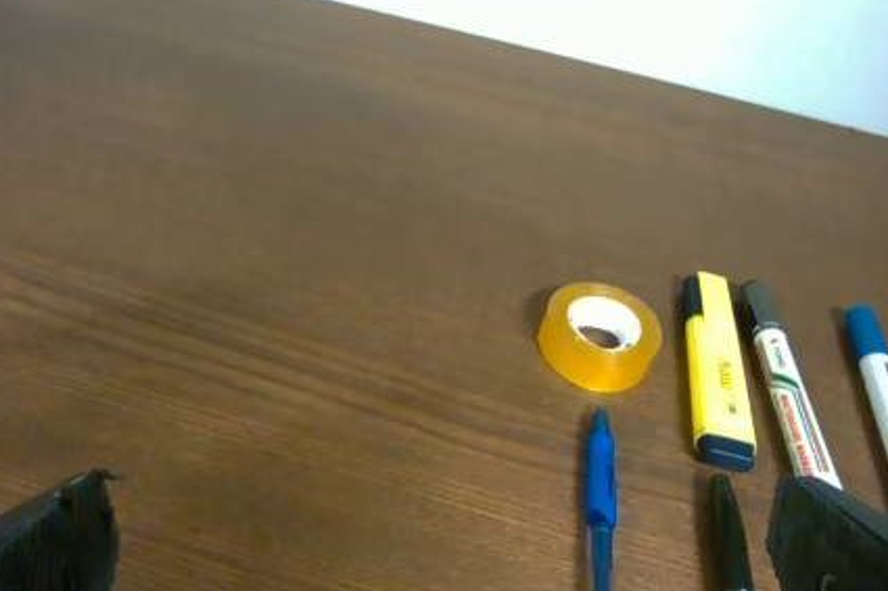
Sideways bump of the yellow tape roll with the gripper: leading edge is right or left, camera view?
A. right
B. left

A

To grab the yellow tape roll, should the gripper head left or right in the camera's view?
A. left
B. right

B

